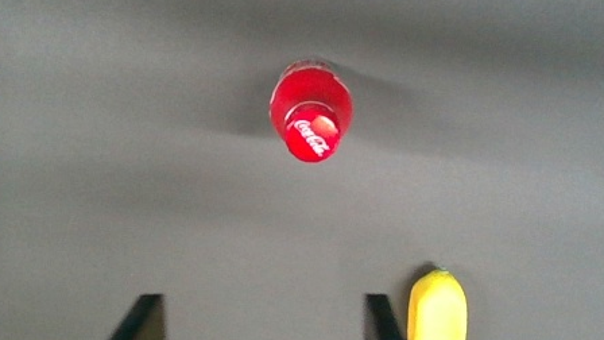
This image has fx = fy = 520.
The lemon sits three hundred three millimetres from the gripper's fingertips.
